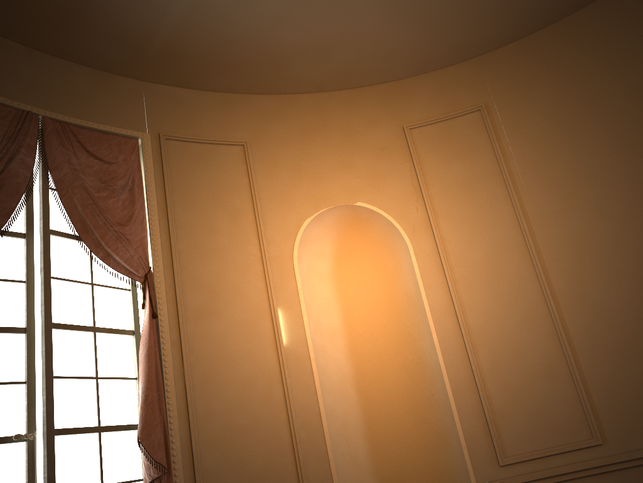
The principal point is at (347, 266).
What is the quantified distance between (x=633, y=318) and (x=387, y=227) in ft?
6.35

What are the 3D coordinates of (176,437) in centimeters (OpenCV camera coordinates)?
(-104, 104, 340)

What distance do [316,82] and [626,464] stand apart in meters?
3.74

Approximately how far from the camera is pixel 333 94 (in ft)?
16.1

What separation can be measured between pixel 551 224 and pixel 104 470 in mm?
3512

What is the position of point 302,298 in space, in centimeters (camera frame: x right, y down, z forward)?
(-33, 23, 413)

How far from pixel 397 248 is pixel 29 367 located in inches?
108

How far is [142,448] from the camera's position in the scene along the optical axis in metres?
3.30

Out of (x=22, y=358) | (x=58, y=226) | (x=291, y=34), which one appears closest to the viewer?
(x=22, y=358)

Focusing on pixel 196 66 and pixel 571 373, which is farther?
pixel 196 66

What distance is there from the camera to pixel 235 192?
14.1ft

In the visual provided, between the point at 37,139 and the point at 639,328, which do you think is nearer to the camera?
the point at 37,139

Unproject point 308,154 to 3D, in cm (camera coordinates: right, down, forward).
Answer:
(-32, -94, 464)

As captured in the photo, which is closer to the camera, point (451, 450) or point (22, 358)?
point (22, 358)

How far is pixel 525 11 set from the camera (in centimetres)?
450

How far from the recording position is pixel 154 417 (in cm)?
329

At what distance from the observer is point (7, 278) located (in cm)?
334

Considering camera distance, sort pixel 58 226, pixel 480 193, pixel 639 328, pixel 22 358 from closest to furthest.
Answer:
pixel 22 358 < pixel 58 226 < pixel 639 328 < pixel 480 193

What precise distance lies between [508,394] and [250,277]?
204cm

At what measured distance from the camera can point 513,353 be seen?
160 inches

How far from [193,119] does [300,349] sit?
201cm

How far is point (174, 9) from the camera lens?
3.79 m

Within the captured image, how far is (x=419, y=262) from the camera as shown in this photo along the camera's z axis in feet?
14.3
